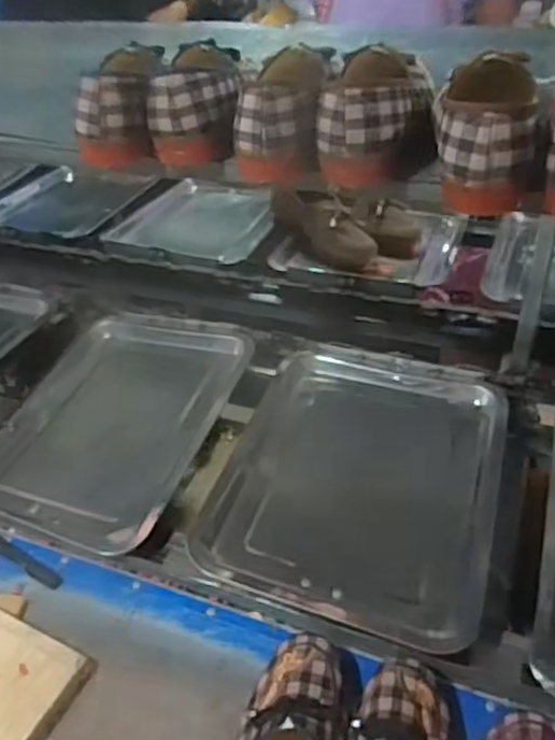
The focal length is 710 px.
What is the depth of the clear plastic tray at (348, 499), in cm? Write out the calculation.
Edge pixels: (197, 515), (484, 614)
Real span ≈ 32.2 cm
Span in the image = √((484 - 197)² + (614 - 515)²) = 304 px
Depth = focal length × real span / span in the image = 710 × 32.2 / 304 = 75.2 cm
